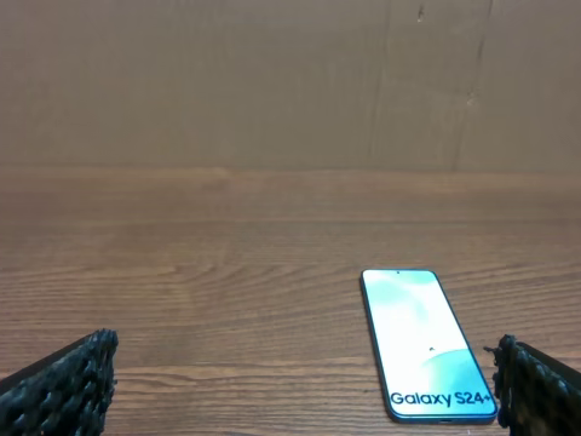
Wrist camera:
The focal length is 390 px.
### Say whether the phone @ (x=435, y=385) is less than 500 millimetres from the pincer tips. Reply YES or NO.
YES

